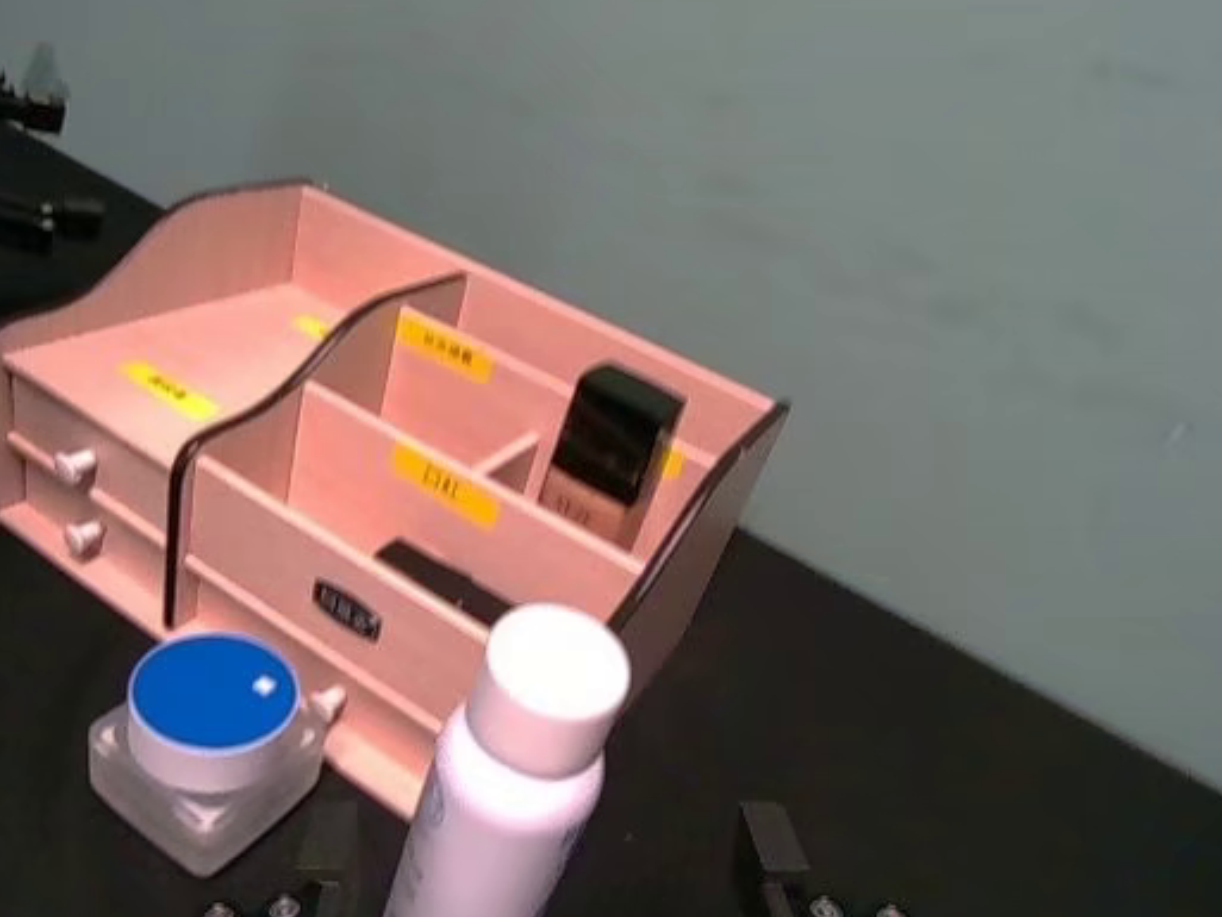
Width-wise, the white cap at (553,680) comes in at three centimetres.
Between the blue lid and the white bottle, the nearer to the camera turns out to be the white bottle.
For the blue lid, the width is five centimetres.
